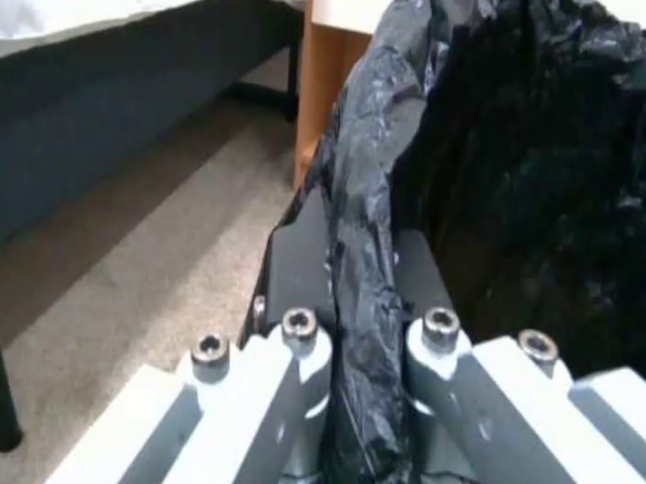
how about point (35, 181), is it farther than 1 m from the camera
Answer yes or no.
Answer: No
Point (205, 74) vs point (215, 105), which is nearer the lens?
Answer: In this photo, of point (205, 74) and point (215, 105), the one closer to the camera is point (205, 74).
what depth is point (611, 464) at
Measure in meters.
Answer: The estimated depth of point (611, 464) from the camera is 0.065 m.
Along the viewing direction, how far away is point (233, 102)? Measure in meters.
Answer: The camera is separated from point (233, 102) by 1.322 m.
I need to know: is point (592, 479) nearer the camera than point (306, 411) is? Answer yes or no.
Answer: Yes
